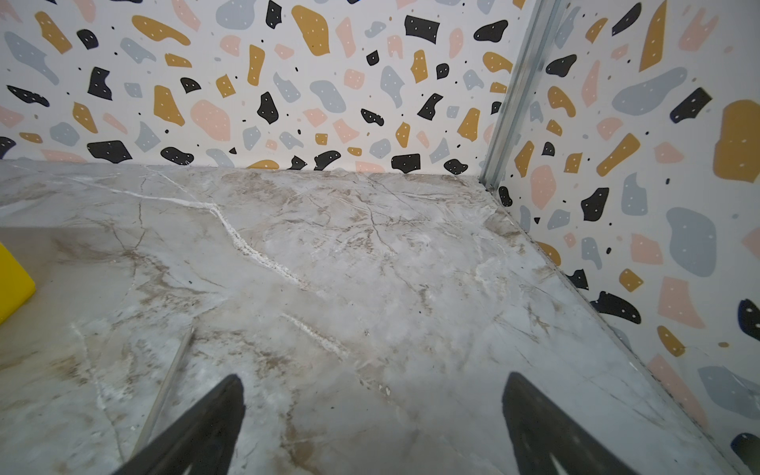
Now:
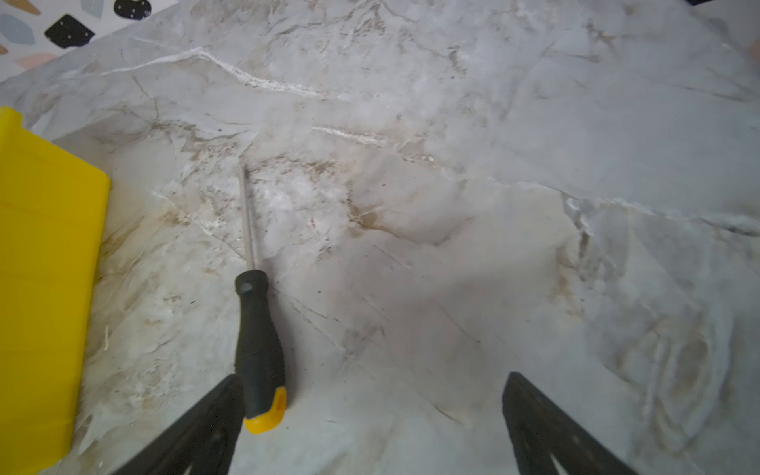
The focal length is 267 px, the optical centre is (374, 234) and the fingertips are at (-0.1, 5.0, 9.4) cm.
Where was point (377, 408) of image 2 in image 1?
out of view
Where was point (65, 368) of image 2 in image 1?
out of view
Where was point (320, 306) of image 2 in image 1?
out of view
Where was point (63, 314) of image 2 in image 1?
out of view
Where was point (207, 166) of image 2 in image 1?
[154, 316]
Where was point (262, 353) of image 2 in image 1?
out of view
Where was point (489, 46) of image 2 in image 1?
[452, 296]
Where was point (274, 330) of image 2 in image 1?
out of view
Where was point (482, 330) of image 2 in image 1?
out of view
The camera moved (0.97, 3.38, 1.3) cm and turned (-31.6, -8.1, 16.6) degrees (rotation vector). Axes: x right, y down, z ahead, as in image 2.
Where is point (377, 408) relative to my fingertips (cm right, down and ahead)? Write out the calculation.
Match in image 1: out of view, so can't triangulate
Depth by eye ≈ 15.2 cm
Right of the camera ≈ 0.2 cm
Down from the camera ≈ 9.3 cm
Offset = (right, down, depth) - fingertips = (0.2, 9.3, 15.2) - (-0.1, 5.0, 9.4) = (0.3, 4.3, 5.8) cm
Between the fingers? no
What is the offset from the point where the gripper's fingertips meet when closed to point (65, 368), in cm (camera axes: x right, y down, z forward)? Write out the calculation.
Match in image 1: out of view, so can't triangulate
Depth by eye ≈ 18.7 cm
Right of the camera ≈ -21.8 cm
Down from the camera ≈ 8.8 cm
Offset = (right, down, depth) - fingertips = (-21.8, 8.8, 18.7) - (-0.1, 5.0, 9.4) = (-21.7, 3.8, 9.3) cm
Between the fingers? no
